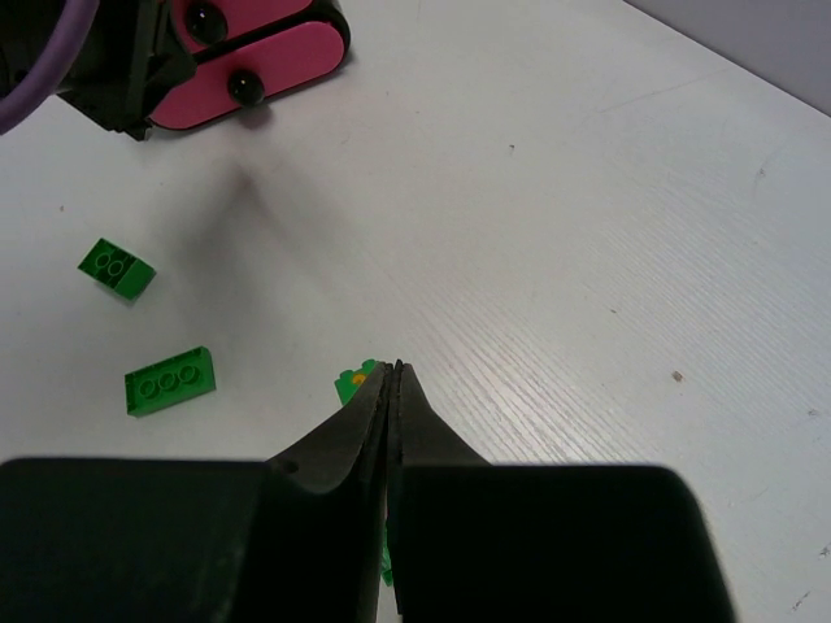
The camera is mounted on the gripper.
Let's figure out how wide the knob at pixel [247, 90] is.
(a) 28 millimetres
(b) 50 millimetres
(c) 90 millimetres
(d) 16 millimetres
(a)
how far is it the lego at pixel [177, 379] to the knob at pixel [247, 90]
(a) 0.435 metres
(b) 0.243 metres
(b)
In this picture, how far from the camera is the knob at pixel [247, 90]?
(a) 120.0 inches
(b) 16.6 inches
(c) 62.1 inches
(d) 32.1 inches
(b)
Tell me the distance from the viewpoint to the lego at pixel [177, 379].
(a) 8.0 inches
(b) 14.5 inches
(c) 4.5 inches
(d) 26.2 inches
(b)
